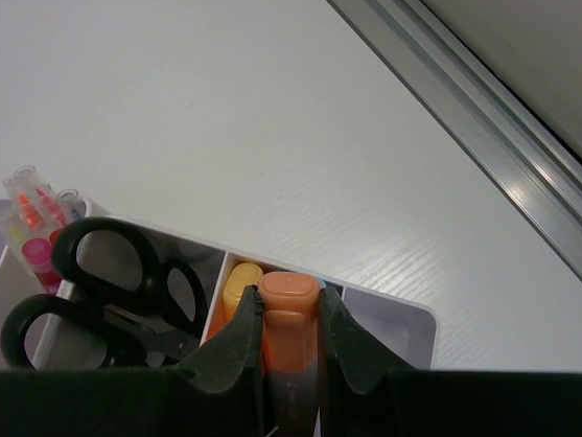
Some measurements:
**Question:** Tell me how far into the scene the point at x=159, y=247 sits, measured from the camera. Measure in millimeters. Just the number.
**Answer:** 180

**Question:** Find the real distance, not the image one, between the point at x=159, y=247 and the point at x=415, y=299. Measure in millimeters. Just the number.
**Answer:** 165

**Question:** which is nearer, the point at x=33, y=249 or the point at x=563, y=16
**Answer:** point at x=33, y=249

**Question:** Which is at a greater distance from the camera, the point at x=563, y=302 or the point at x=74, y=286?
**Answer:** point at x=563, y=302

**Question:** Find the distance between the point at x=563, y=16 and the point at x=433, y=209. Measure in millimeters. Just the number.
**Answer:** 156

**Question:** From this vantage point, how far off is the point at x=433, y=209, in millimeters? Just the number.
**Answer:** 278

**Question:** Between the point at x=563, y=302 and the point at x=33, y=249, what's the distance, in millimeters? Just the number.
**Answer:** 288

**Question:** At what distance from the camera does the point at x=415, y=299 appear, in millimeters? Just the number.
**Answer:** 262

